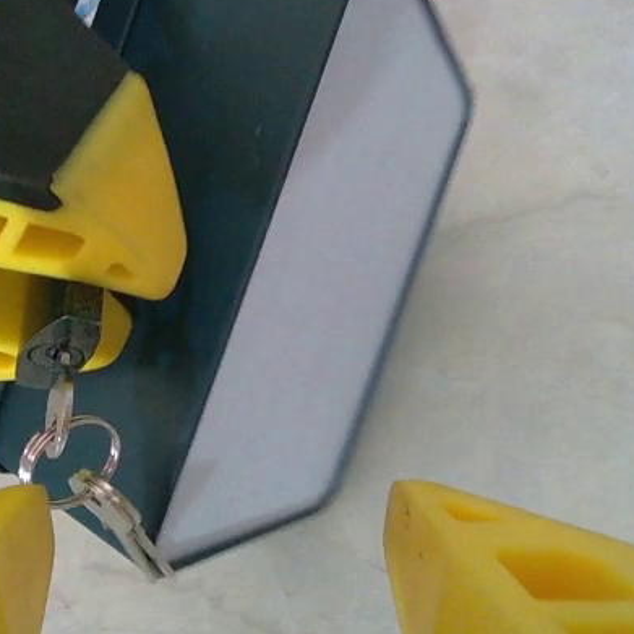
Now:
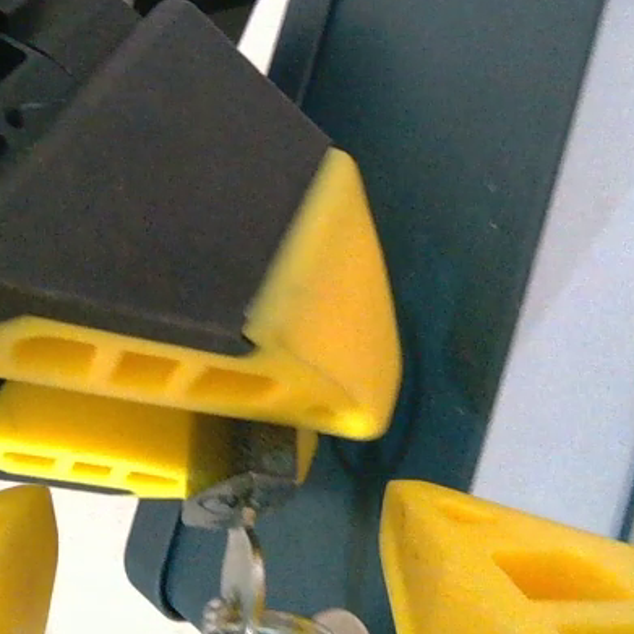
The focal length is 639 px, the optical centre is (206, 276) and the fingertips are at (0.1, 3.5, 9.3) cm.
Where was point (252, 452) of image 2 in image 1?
[66, 302]
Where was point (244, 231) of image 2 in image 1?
[56, 120]
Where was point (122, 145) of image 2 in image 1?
out of view
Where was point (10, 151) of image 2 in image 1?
out of view
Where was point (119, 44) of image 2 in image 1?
out of view
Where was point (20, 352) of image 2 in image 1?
out of view
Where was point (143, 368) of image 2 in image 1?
out of view
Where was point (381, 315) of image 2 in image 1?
[168, 206]
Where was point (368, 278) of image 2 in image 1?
[158, 176]
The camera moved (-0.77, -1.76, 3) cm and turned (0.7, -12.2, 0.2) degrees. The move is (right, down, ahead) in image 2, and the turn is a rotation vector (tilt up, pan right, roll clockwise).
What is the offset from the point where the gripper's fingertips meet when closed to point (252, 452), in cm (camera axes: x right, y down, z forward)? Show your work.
In image 1: (66, 302)
Lens distortion: small
Corrected for the turn = (66, 302) rotated by (-0.7, 12.2, -0.2) degrees = (204, 309)
Shift in y = 309 - 452 = -143 px
Pixels from centre = 309 - 276 = 33 px
Depth = (focal length · move down - pixels from centre · move ahead) / shift = (639 · (-1.76) - 33 · 3) / (-143) = (-1124.64 - 99) / (-143) = -1223.64 / (-143) = 8.6 cm
Right of the camera = (x - centre x) · depth / focal length = (252 - 206) · 8.6 / 639 = 0.6 cm
Down from the camera = (y - centre y) · depth / focal length = (452 - 276) · 8.6 / 639 = 2.4 cm
From the fingertips = (right, down, depth) - fingertips = (0.6, 2.4, 8.6) - (0.1, 3.5, 9.3) = (0.5, -1.1, -0.7) cm
Between the fingers? maybe
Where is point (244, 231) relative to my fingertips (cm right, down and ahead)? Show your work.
In image 1: (56, 120)
Lens distortion: small
Corrected for the turn = (56, 120) rotated by (-0.7, 12.2, -0.2) degrees = (194, 133)
Shift in y = 133 - 231 = -98 px
Pixels from centre = 133 - 276 = -143 px
Depth = (focal length · move down - pixels from centre · move ahead) / shift = (639 · (-1.76) - (-143) · 3) / (-98) = (-1124.64 - (-429)) / (-98) = -695.64 / (-98) = 7.1 cm
Right of the camera = (x - centre x) · depth / focal length = (244 - 206) · 7.1 / 639 = 0.4 cm
Down from the camera = (y - centre y) · depth / focal length = (231 - 276) · 7.1 / 639 = -0.5 cm
From the fingertips = (right, down, depth) - fingertips = (0.4, -0.5, 7.1) - (0.1, 3.5, 9.3) = (0.3, -4.0, -2.2) cm
Between the fingers? no
